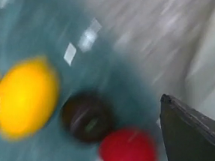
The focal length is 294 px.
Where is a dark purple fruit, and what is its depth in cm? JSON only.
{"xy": [86, 118], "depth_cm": 31.5}
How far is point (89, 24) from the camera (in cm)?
38.1
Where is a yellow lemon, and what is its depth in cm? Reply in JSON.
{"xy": [28, 96], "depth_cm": 30.6}
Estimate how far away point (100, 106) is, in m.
0.320
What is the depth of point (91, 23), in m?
0.381
